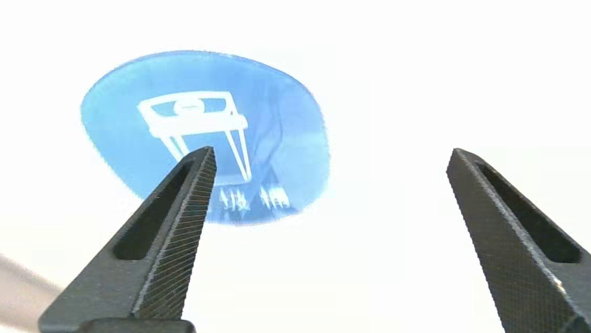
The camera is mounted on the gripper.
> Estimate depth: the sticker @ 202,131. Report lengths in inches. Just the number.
5.9
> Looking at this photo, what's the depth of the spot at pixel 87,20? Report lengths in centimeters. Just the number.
11.0
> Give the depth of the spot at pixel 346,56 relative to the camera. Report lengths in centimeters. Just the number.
12.3
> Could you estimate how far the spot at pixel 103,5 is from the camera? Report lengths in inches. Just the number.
4.2
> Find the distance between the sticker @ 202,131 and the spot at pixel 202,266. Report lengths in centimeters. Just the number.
14.2
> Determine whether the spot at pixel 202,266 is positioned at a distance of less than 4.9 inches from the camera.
no
